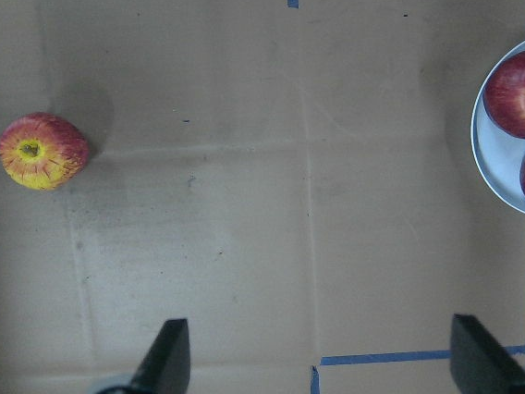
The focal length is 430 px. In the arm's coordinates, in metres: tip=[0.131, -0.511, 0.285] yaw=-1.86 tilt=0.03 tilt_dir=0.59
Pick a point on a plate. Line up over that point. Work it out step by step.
Plate: pixel (498, 151)
Going straight down, the gripper lands at: (304, 207)
Offset right in the picture ~ 0.194 m
Offset up in the picture ~ 0.055 m
Picture right, in the arm's axes = (cos(yaw), sin(yaw)) = (cos(-1.86), sin(-1.86)) = (-0.285, -0.958)
Picture up, in the arm's axes = (-sin(yaw), cos(yaw)) = (0.958, -0.285)
Move = offset right * picture right + offset up * picture up = 0.194 * (-0.285, -0.958) + 0.055 * (0.958, -0.285) = (-0.003, -0.202) m
Goal = tip + move = (0.131, -0.511) + (-0.003, -0.202) = (0.128, -0.713) m
Length of the move = sqrt((-0.003)**2 + (-0.202)**2) = 0.202 m
Lined up to begin with (within 0.02 m)? 0.202 >= 0.02, so no
